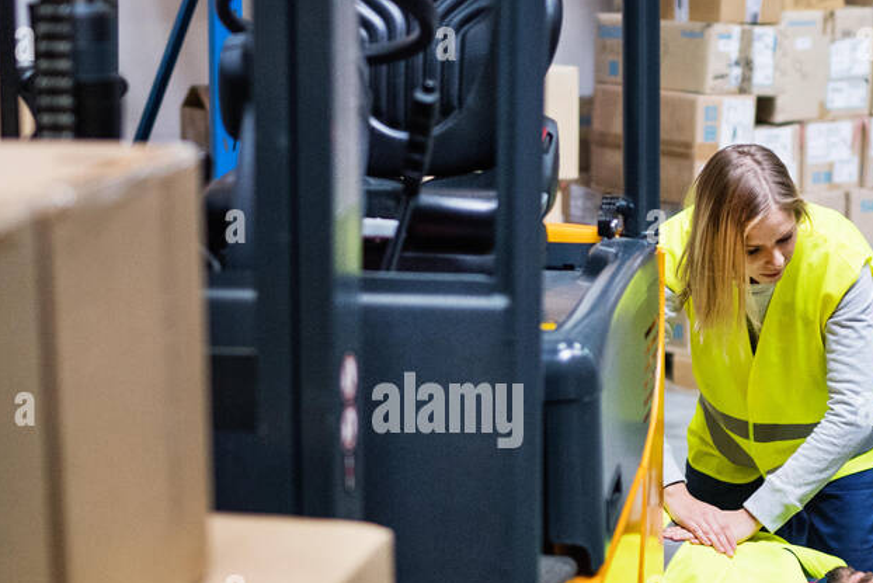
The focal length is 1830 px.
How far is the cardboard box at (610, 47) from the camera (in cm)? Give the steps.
Opposite edges: (609, 11), (609, 84)
Actual span ≈ 34.1 cm
Span in pixels = 84 - 11 = 73 px
Distance = focal length × actual span / span in pixels = 1830 × 34.1 / 73 = 854.8 cm
